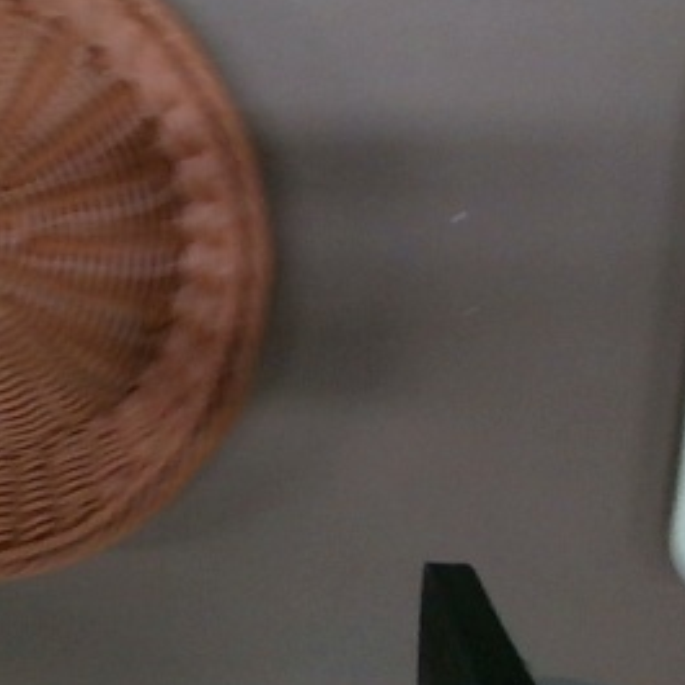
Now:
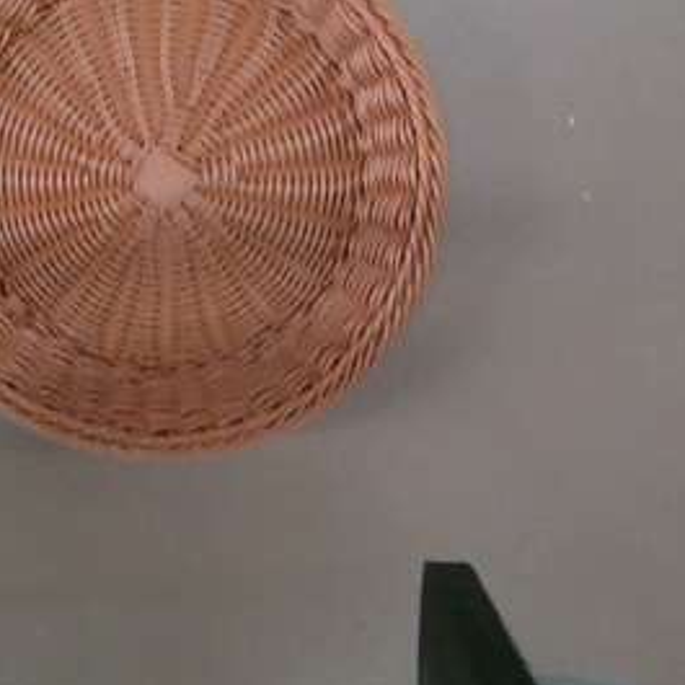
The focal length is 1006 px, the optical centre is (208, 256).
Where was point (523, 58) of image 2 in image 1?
[402, 132]
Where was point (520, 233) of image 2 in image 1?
[383, 348]
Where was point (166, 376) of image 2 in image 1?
out of view
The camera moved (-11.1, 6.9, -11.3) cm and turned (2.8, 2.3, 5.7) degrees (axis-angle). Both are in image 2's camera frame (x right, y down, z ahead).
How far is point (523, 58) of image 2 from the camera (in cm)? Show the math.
Same point in image 1: (402, 132)
Lens distortion: small
Corrected for the turn = (402, 132) rotated by (-2.8, -2.3, -5.7) degrees = (349, 166)
Disparity in x = 349 − 523 = -174 px
Pixels from centre = 349 − 208 = 141 px
Depth = (focal length × move right − pixels from centre × move ahead) ÷ disparity = (1006 × (-11.1) − 141 × (-11.3)) ÷ (-174) = (-11166.6 − (-1593.3)) ÷ (-174) = -9573.3 ÷ (-174) = 55.0 cm
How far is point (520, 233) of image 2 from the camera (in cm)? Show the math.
Same point in image 1: (383, 348)
Lens distortion: small
Corrected for the turn = (383, 348) rotated by (-2.8, -2.3, -5.7) degrees = (353, 381)
Disparity in x = 353 − 520 = -167 px
Pixels from centre = 353 − 208 = 145 px
Depth = (focal length × move right − pixels from centre × move ahead) ÷ disparity = (1006 × (-11.1) − 145 × (-11.3)) ÷ (-167) = (-11166.6 − (-1638.5)) ÷ (-167) = -9528.1 ÷ (-167) = 57.1 cm
